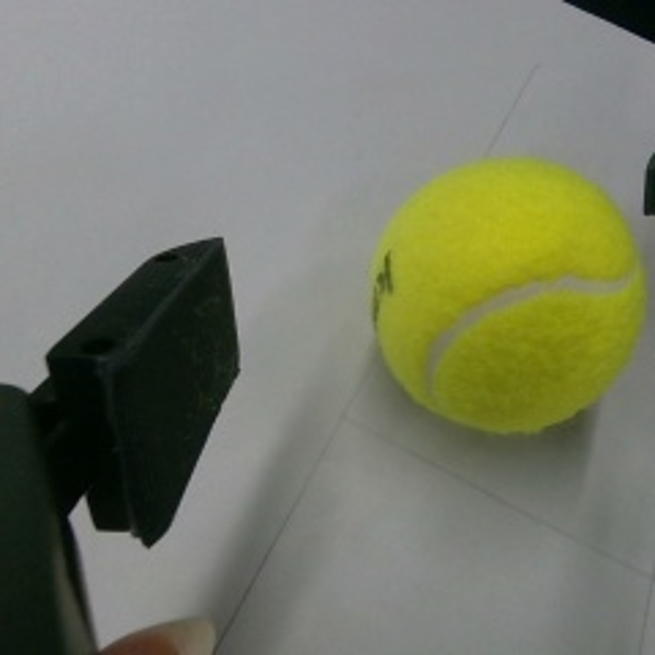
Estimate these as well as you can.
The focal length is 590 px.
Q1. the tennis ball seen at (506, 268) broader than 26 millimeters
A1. yes

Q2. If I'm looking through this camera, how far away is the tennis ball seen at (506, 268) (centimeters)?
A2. 12 centimeters or so.

